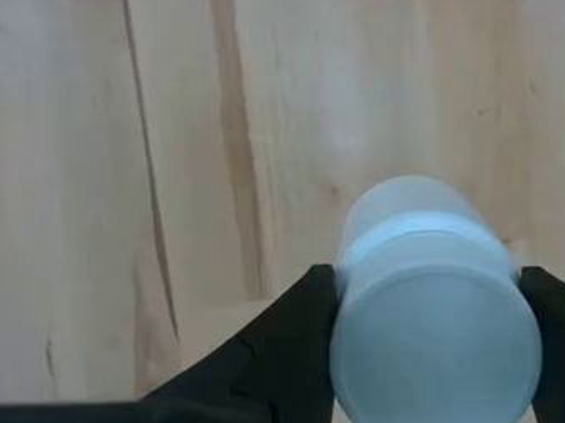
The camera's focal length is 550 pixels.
The spot at pixel (x=297, y=203) — depth, in centimetres? 27.3 centimeters
What depth does the camera see the spot at pixel (x=184, y=201) at, in centimetres? 27.2 centimeters
What depth would a depth sensor at the camera report for the spot at pixel (x=218, y=24), in centimetres? 26.5 centimeters
I'd like the distance from the camera to the spot at pixel (x=554, y=231). Report lengths in centimetres. 28.0 centimeters
how far is the spot at pixel (x=199, y=63) from the spot at pixel (x=515, y=69) in real life
Report lengths in centimetres. 15.9 centimeters
How far apart, point to point, are the spot at pixel (x=554, y=231) and the spot at pixel (x=122, y=42), in centimetres? 23.9 centimeters
From the viewpoint of this shot, is the spot at pixel (x=515, y=69) under 20 centimeters away? nope
